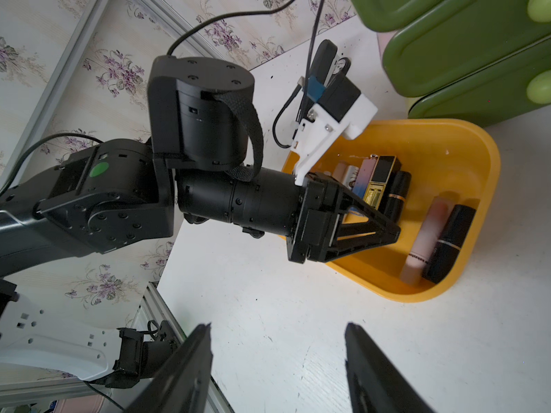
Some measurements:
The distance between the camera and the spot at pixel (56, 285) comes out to 24.2 inches.
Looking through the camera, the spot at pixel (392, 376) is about 2.7 inches away.
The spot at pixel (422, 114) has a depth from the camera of 9.4 inches.
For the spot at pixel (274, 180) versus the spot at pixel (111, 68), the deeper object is the spot at pixel (111, 68).
